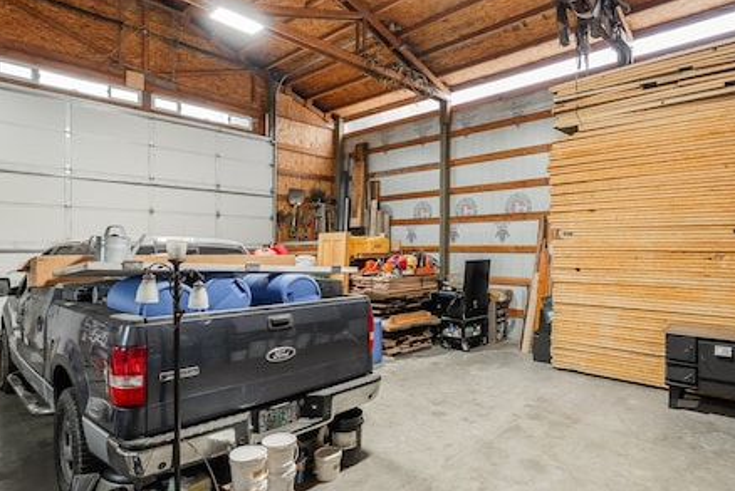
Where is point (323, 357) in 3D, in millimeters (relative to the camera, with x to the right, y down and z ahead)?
(-275, 772, 3020)

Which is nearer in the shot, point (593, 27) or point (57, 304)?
point (57, 304)

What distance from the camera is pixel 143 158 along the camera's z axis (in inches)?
348

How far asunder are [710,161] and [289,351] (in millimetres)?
4888

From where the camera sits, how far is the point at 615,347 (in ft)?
16.9

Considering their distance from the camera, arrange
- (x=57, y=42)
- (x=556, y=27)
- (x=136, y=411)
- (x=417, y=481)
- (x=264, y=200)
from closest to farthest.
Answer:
1. (x=136, y=411)
2. (x=417, y=481)
3. (x=556, y=27)
4. (x=57, y=42)
5. (x=264, y=200)

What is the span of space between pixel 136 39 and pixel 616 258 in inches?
366

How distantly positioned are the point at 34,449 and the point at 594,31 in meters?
7.50

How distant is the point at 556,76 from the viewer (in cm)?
763

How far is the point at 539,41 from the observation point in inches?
291

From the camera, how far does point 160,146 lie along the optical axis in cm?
903

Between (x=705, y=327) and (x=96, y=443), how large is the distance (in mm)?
5354

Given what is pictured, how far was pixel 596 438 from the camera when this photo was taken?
3580 millimetres

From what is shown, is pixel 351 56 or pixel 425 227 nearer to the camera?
pixel 351 56

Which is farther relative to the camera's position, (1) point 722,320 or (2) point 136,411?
(1) point 722,320

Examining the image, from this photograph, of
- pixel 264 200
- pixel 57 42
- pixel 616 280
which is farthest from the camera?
pixel 264 200

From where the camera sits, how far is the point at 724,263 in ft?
14.0

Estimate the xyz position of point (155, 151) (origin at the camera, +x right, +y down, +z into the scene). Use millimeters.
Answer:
(-3870, -1736, 8970)

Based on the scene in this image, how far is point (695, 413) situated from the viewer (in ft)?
13.3

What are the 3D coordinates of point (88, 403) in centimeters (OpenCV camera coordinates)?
(-149, 87, 260)

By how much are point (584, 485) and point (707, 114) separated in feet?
13.9

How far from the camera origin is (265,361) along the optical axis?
2.69 m

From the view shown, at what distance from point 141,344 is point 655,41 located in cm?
786
